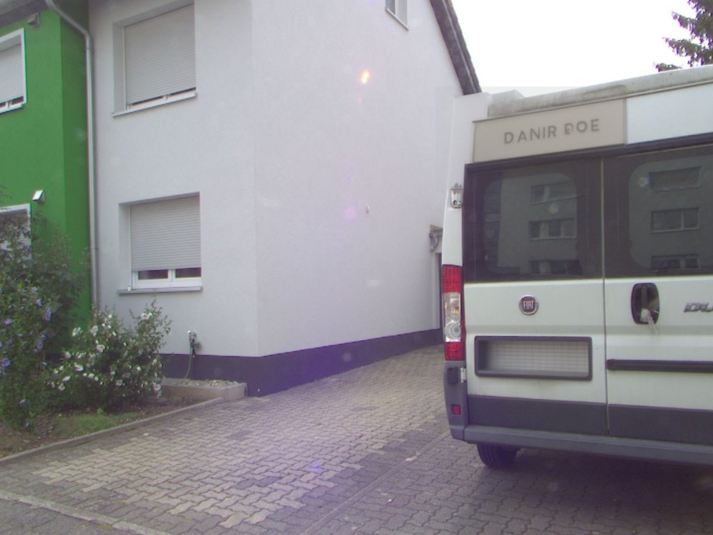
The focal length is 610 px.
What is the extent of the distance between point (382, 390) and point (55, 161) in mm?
5964

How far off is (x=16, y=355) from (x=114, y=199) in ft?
12.7

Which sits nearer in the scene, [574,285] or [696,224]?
[696,224]

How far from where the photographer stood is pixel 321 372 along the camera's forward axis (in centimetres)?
931

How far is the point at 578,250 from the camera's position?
363cm

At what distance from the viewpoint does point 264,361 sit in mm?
7961

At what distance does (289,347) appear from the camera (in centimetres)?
856

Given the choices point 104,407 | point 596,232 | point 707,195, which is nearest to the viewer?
point 707,195

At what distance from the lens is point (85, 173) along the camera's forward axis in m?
9.34

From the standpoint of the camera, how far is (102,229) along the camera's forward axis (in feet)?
30.9

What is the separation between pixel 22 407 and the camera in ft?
19.7

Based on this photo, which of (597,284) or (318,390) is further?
(318,390)

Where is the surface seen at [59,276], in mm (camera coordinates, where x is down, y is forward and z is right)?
(111, 7609, -3832)

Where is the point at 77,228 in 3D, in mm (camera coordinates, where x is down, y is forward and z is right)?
(-575, 9164, -4315)

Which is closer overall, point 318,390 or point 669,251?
point 669,251

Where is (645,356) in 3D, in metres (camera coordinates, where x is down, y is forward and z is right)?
(0.49, 3.48, 1.62)

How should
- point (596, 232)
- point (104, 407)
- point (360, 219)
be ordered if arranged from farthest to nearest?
1. point (360, 219)
2. point (104, 407)
3. point (596, 232)

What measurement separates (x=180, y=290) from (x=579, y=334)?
624 cm

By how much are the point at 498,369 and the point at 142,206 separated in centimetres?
703

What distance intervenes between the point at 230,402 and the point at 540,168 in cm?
522

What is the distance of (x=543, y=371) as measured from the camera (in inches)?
146

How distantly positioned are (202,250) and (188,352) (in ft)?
4.70

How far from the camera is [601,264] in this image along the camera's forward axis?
354cm
